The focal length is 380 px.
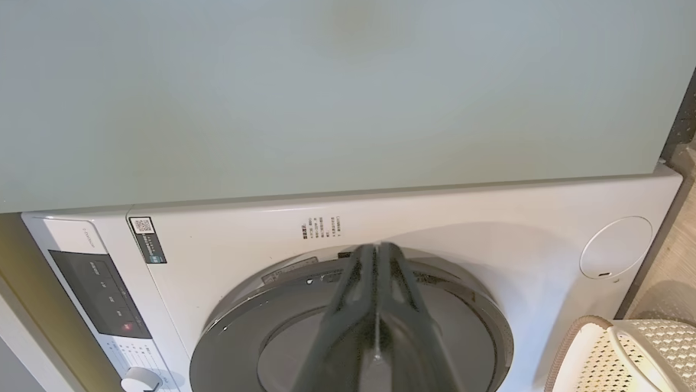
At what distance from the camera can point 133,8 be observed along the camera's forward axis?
1.026 ft

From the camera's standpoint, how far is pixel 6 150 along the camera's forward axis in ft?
1.18

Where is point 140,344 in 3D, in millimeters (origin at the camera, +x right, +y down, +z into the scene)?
(-278, 200, 507)

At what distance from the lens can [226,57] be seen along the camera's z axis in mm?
336

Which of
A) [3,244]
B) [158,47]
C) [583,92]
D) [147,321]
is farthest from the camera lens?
[147,321]

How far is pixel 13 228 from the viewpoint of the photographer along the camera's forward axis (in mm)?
421

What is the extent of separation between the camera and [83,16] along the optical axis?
0.31 m

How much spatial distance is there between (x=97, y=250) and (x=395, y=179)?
339 mm

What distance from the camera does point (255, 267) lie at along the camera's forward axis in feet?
1.47

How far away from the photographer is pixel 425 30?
333 millimetres

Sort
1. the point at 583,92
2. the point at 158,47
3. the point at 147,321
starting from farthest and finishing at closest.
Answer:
the point at 147,321, the point at 583,92, the point at 158,47

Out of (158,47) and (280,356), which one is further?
(280,356)

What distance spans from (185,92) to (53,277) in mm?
311

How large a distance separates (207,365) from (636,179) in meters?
0.59

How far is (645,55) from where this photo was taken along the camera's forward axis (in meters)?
0.35

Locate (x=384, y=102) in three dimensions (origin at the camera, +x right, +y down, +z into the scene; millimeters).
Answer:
(36, -91, 362)

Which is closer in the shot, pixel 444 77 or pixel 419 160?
pixel 444 77

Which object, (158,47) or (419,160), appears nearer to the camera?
(158,47)

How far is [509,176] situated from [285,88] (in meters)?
0.26

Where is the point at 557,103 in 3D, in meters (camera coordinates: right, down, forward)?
(0.219, -0.097, 0.371)

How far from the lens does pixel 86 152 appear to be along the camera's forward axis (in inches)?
14.40

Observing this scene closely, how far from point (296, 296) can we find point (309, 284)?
30mm

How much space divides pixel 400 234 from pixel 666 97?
33.5 centimetres
